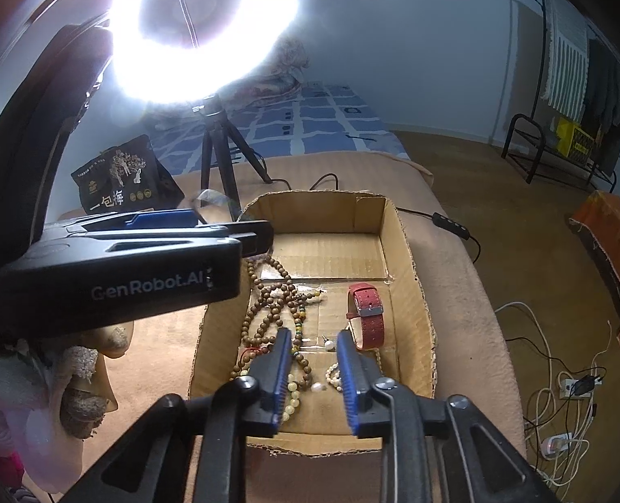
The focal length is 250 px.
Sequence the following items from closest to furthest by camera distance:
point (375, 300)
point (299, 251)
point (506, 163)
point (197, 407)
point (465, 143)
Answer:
point (197, 407)
point (375, 300)
point (299, 251)
point (506, 163)
point (465, 143)

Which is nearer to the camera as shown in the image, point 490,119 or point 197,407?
point 197,407

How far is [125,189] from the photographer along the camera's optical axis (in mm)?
364

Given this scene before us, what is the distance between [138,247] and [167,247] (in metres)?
0.011

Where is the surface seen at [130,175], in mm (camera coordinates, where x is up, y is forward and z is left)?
(145, 350, 324)

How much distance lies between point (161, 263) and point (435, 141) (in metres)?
1.722

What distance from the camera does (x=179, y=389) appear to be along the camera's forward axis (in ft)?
0.651

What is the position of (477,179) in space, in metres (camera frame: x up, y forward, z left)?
(0.392, 1.051, -0.870)

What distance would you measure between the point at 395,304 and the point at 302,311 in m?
0.096

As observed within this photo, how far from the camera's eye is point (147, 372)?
8.25 inches

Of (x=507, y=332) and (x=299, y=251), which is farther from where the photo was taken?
(x=507, y=332)

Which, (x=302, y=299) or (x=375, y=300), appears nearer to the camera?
(x=375, y=300)

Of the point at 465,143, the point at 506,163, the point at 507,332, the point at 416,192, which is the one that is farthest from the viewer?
the point at 465,143

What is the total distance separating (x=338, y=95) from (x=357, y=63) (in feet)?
1.479

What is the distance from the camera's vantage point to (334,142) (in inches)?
22.61

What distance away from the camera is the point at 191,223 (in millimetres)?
170

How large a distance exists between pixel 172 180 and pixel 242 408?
1.449 feet

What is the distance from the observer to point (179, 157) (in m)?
0.621

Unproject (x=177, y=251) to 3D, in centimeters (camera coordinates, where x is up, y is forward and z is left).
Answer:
(0.1, 6.3, 3.7)

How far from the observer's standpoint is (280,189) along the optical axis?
1.391 feet

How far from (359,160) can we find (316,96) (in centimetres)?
76.6

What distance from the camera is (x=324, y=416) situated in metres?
0.175

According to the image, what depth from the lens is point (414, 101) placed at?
1321 millimetres
